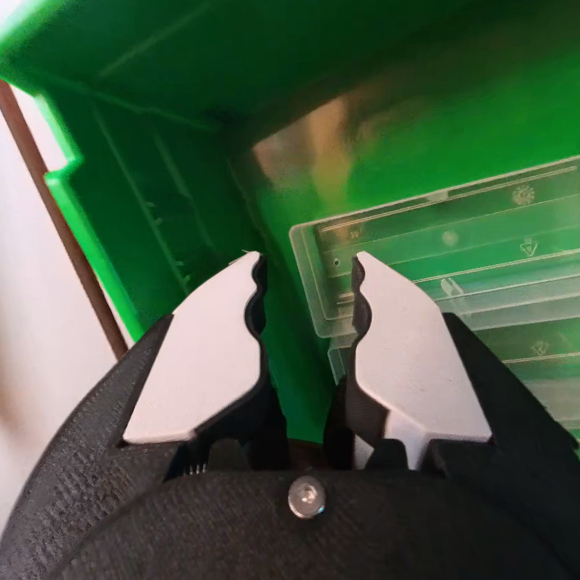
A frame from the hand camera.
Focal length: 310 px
* **depth reading for point (533, 308) (centimeters):** 13.2
* **point (561, 435) or point (579, 36) nearer camera:** point (561, 435)
* **depth at point (190, 111) (centimeters):** 14.7
* **depth gap point (323, 355) vs point (255, 371) (centimeters):** 13.4
* **point (172, 382) depth estimate (centimeters):** 7.5
* **point (172, 382) ↔ point (561, 435) distance (centimeters):** 8.2
* **true distance point (255, 371) to point (579, 36) (centimeters):** 19.3
